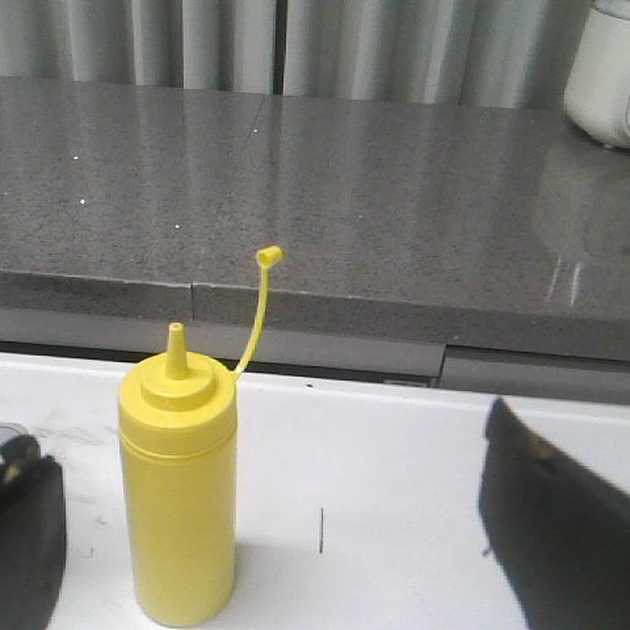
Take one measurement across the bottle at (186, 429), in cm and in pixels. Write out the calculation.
Real size ≈ 5.8 cm
Endpoints: (120, 420), (234, 437)
Size in the image = sqrt((234 - 120)^2 + (437 - 420)^2) = 115 px
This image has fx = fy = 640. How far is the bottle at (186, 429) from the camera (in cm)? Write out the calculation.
Distance from the camera = focal length * real size / size in the image = 640 * 5.8 / 115 = 32.3 cm
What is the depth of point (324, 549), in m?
0.440
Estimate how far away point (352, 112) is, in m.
1.027
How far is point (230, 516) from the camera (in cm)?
36.4
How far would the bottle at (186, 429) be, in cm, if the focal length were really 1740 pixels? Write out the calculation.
Distance from the camera = focal length * real size / size in the image = 1740 * 5.8 / 115 = 87.8 cm
